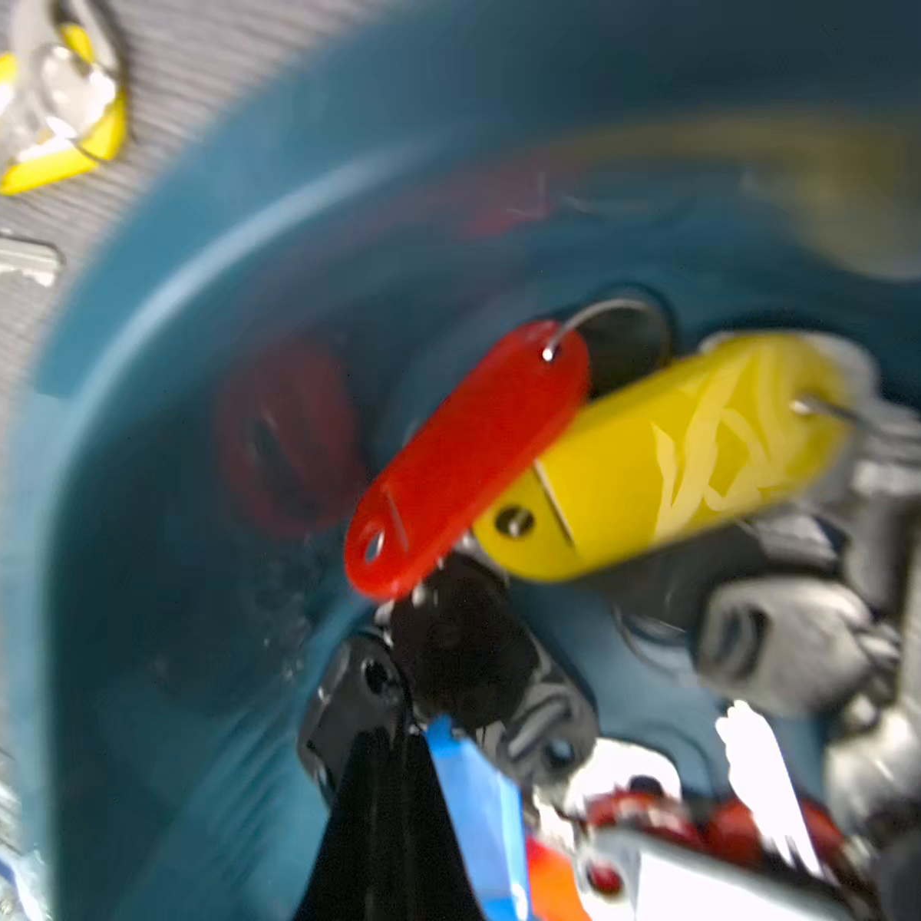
1. What's the actual width across the yellow tag @ <695, 446>? Measure in centimeters. Roughly is fine. Return JSON.
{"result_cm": 2}
